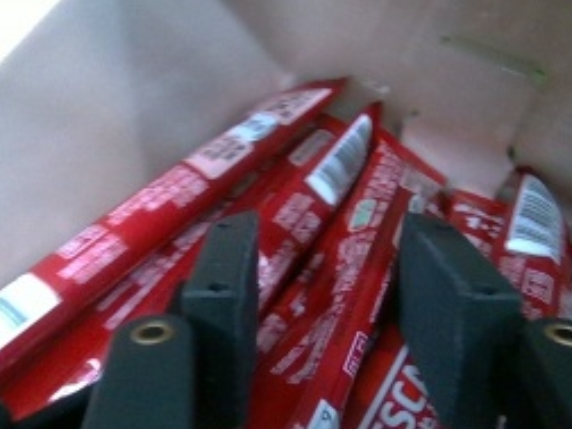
<question>how far the box wall at 60,132 from the sachets at 141,205</question>
<answer>0.9 inches</answer>
<question>Okay, the point at 121,209 versus the point at 184,64: which one's closer to the camera?</question>
<answer>The point at 121,209</answer>
<question>What is the depth value of the box wall at 60,132?</question>
<answer>4.1 inches</answer>
<question>How far is the point at 268,271 to the point at 184,64?</question>
<answer>2.3 inches</answer>
<question>Please report the distance between the lens and the sachets at 141,205.</question>
<answer>4.2 inches</answer>
<question>What's the additional depth of the point at 282,196 compared with the point at 352,298?</question>
<answer>1.5 inches</answer>
<question>What's the depth to the point at 493,411?</question>
<answer>2.7 inches</answer>
